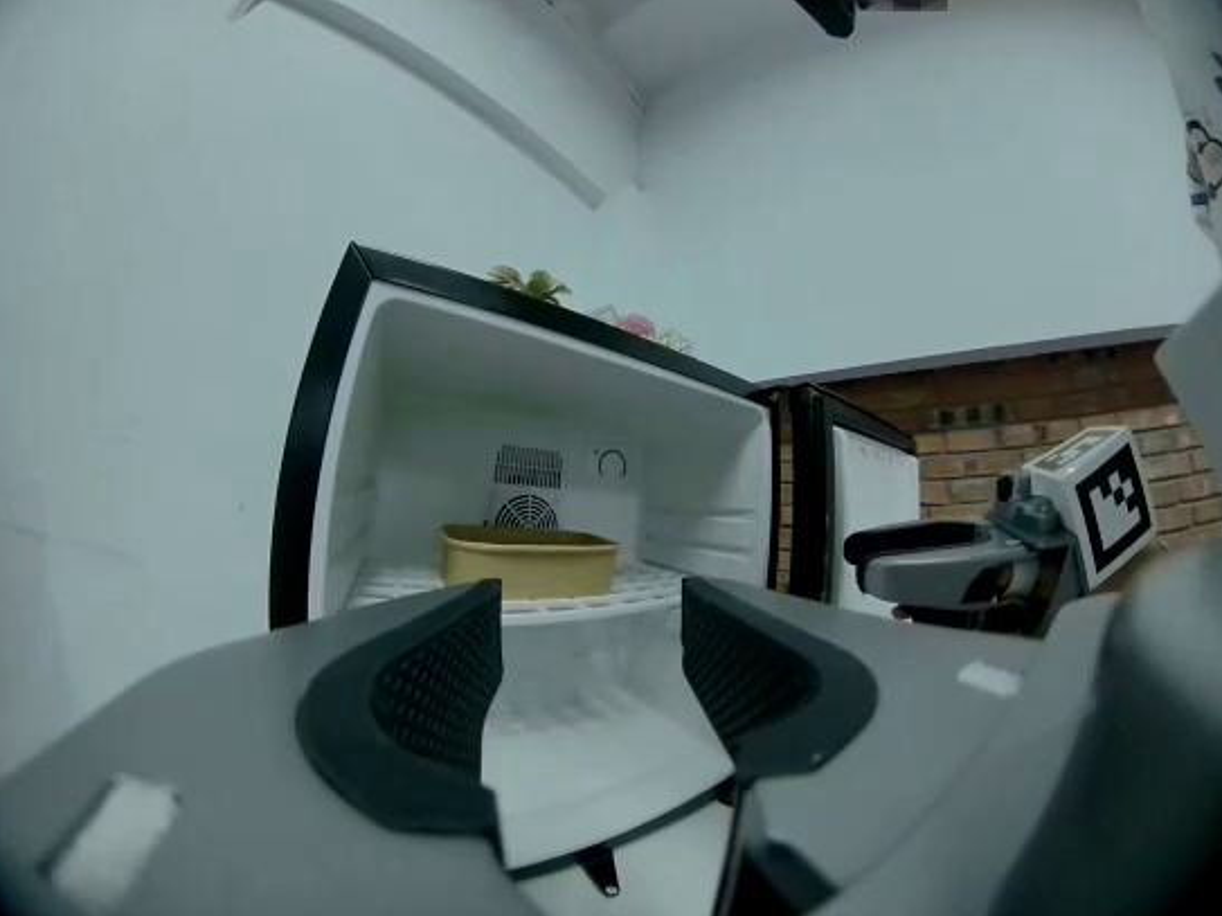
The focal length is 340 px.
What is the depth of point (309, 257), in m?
0.474
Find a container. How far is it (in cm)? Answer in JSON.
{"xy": [527, 559], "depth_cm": 26.2}
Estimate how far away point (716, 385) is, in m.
0.308
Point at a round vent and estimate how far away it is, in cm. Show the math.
Pixel: (527, 514)
Edges: (498, 512), (554, 512)
Span in pixels = 554 - 498 = 56 px
Real span ≈ 6.8 cm
Distance = focal length · real span / span in pixels = 340 · 6.8 / 56 = 41.3 cm
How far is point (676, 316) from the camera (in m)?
1.007
